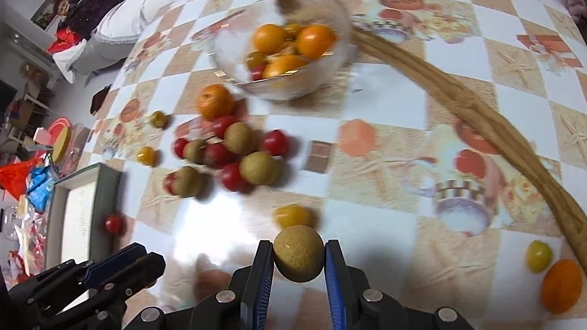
Moving the brown round fruit located at (298,245) and the red tomato located at (275,141) only sideways so that one eclipses the other as seen from the camera, which gets eclipsed, the brown round fruit located at (298,245) or the red tomato located at (275,141)? -> the red tomato
Which of the red tomato located at (275,141) or the brown round fruit located at (298,245) would a ball rolled straight from the camera at constant speed take longer to hit, if aimed at each in turn? -> the red tomato
